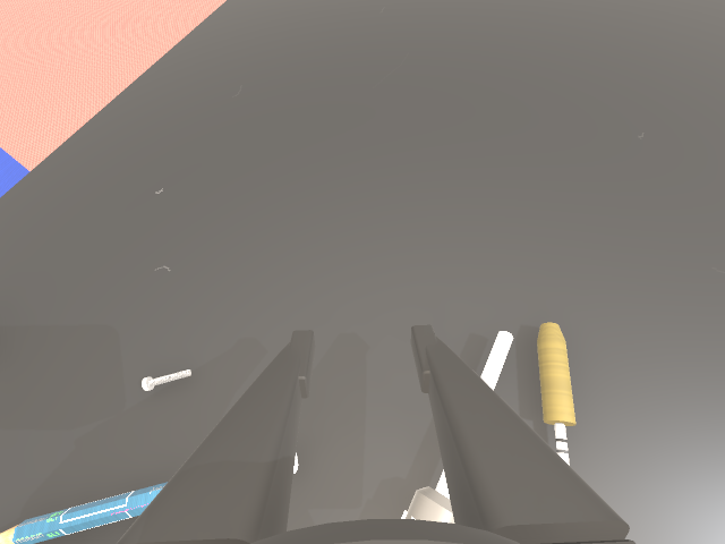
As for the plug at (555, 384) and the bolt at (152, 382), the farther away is the bolt.
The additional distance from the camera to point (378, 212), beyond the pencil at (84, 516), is 6.5cm.
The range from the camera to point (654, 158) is 19.2cm.
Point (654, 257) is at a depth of 16.3cm.
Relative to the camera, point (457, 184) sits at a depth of 19.6cm.
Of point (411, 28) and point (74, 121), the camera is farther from point (74, 121).
